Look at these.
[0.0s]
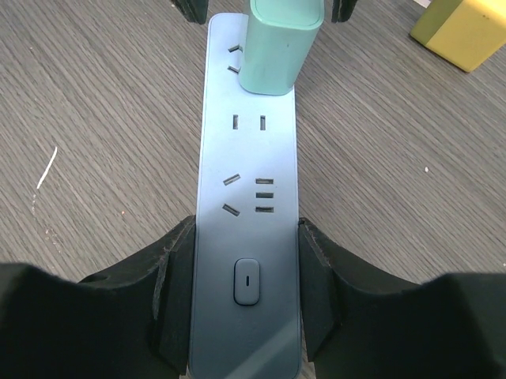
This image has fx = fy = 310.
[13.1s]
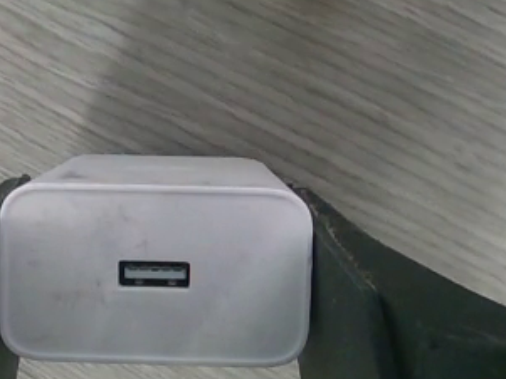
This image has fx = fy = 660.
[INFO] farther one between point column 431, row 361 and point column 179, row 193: point column 179, row 193
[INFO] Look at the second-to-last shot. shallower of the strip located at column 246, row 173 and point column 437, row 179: the strip located at column 246, row 173
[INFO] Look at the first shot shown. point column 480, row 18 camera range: 158mm
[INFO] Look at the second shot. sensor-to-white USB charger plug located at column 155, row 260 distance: 109mm
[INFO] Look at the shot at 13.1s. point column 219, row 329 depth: 111mm
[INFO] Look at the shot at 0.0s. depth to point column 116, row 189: 160mm
